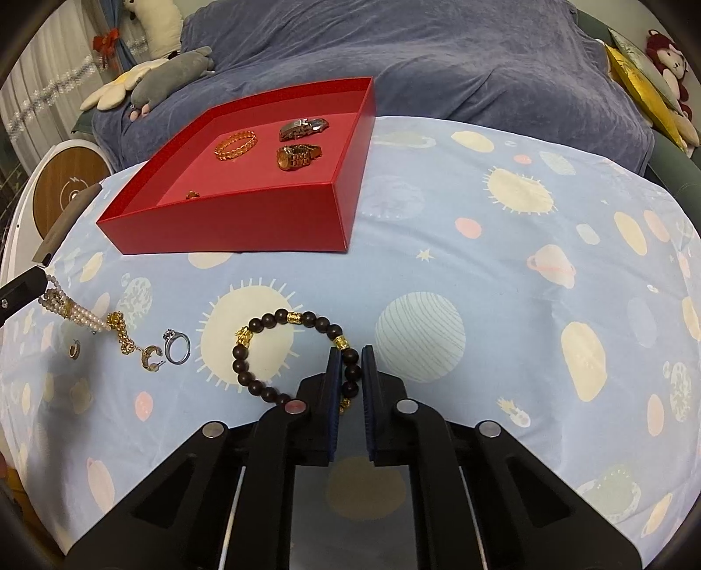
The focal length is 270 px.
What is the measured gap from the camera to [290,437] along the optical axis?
6.7 cm

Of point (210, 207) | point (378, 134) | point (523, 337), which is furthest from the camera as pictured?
point (378, 134)

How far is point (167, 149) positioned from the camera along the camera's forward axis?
0.24 meters

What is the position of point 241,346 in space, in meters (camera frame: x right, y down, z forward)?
(-0.058, 0.033, 0.133)

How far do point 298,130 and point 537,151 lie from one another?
26.9cm

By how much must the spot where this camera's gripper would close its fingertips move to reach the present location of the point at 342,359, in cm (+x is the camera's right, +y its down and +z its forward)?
(-0.5, -0.2, -0.7)

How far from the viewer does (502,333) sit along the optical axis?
12.3 centimetres

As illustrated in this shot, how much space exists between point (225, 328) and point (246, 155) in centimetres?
21.2

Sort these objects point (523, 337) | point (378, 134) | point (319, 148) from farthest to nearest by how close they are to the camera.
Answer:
point (378, 134)
point (319, 148)
point (523, 337)

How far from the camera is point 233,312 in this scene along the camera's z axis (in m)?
0.15

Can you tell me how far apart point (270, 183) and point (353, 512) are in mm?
240

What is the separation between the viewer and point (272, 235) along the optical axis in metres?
0.15

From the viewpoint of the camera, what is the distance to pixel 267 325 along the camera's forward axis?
5.50 inches

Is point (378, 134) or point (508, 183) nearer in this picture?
point (508, 183)

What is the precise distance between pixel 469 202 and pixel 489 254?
50 mm

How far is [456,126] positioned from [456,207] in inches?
5.99

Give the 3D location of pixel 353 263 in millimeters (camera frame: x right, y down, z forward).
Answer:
(1, -13, 158)

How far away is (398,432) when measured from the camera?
71 millimetres

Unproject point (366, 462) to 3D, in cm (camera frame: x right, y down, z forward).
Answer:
(0.7, 7.7, 9.8)

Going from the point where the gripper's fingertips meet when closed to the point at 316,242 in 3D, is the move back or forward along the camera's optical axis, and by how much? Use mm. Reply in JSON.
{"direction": "forward", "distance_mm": 26}

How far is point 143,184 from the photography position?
215 mm

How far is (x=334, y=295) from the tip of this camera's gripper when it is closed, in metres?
0.04

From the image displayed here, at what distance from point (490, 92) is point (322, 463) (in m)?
0.79

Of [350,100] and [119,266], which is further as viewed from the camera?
[350,100]

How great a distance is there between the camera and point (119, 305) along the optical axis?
16.5 centimetres

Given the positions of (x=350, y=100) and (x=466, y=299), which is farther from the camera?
(x=350, y=100)

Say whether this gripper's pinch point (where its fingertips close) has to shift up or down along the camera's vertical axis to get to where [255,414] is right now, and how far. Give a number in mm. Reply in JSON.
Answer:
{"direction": "down", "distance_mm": 26}
